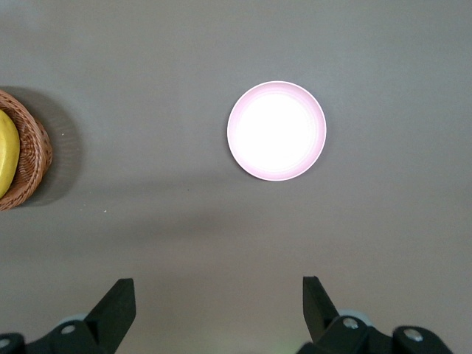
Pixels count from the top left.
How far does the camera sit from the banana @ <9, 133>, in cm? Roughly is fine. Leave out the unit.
55
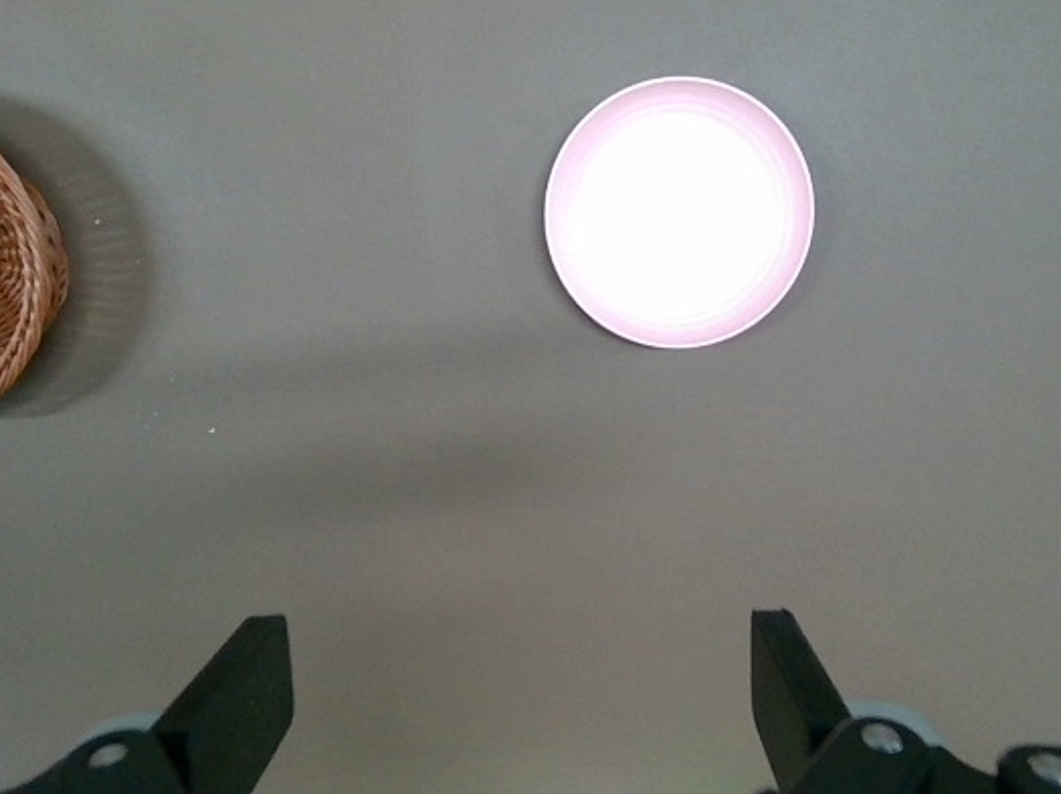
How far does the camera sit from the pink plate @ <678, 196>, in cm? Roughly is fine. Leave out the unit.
58
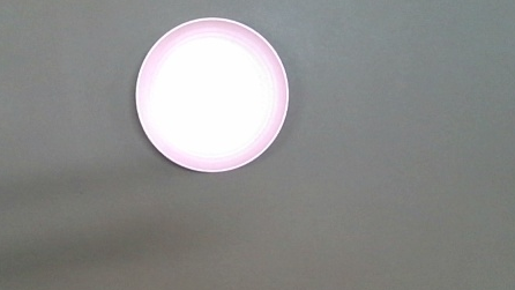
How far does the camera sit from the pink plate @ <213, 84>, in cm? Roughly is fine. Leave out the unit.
58
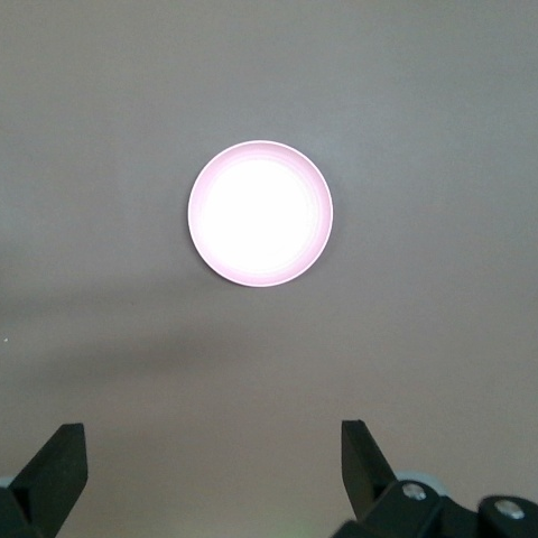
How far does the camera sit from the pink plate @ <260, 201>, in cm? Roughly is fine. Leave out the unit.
60
